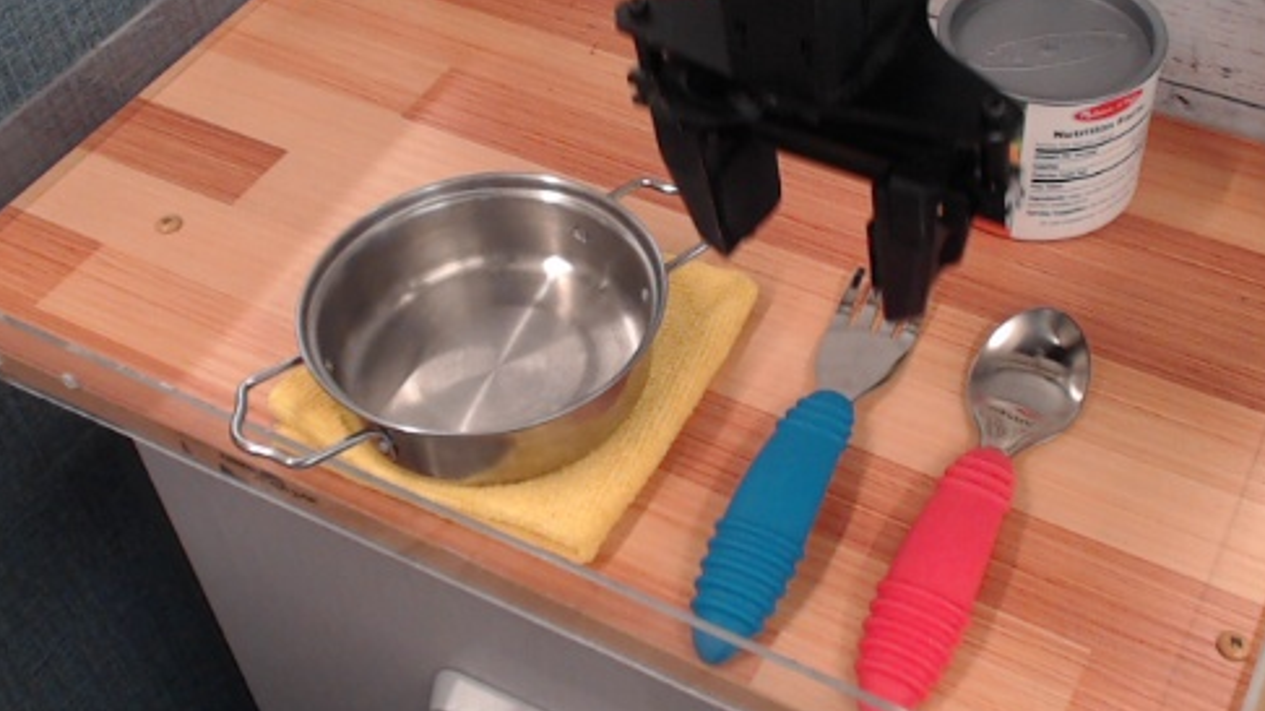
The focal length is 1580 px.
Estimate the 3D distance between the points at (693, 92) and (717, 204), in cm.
3.2
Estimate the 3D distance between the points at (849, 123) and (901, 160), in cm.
1.7
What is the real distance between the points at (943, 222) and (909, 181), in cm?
1.5
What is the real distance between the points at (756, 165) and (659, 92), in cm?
4.0
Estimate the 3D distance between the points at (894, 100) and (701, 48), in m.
0.05
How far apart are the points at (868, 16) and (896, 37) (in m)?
0.02
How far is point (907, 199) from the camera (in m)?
0.35
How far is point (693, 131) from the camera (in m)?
0.37
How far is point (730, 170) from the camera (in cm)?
39.2
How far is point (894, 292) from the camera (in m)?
0.38
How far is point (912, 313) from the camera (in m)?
0.38
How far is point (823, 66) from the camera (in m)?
0.34
